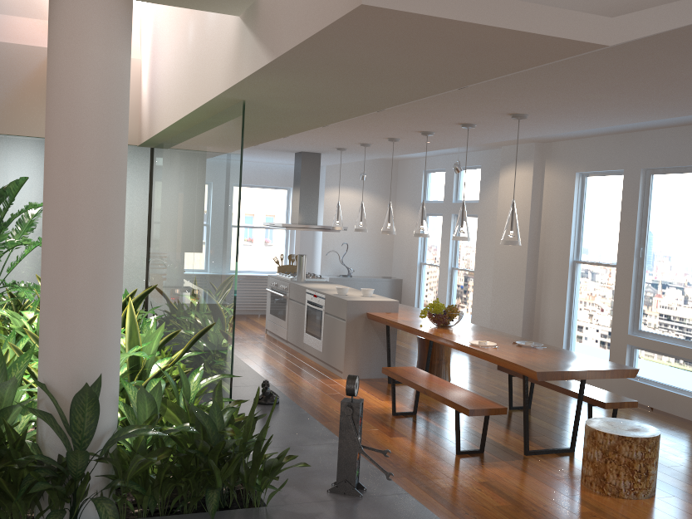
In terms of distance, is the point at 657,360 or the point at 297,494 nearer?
the point at 297,494

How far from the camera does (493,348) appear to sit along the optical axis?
5.89 m

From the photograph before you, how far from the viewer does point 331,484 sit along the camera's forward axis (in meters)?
3.56

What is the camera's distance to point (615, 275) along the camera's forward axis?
25.8 feet

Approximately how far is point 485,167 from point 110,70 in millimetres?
7704

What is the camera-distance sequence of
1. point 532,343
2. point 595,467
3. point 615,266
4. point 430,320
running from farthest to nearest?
point 615,266, point 430,320, point 532,343, point 595,467

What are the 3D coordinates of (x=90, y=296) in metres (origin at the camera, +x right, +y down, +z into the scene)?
(-1.03, 0.15, 2.94)

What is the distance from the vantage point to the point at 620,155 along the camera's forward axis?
7.75 metres

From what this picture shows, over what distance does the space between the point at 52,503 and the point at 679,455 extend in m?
4.69

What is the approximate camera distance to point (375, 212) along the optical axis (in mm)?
12441

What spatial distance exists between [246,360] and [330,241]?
4160mm

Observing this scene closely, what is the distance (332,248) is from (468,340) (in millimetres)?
6174

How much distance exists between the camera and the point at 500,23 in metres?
2.25

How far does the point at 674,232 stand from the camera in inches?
282

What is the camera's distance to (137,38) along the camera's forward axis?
7.15 m

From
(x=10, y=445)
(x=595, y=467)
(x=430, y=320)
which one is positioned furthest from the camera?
(x=430, y=320)

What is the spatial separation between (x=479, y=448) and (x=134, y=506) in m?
2.95

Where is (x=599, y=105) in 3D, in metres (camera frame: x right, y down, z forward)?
(1.72, -1.04, 5.06)

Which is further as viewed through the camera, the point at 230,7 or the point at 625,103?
the point at 625,103

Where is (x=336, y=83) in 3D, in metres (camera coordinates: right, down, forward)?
(-0.04, -0.79, 3.30)

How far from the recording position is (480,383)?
25.9 feet

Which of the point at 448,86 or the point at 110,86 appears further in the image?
the point at 448,86

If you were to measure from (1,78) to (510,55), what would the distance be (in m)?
5.49
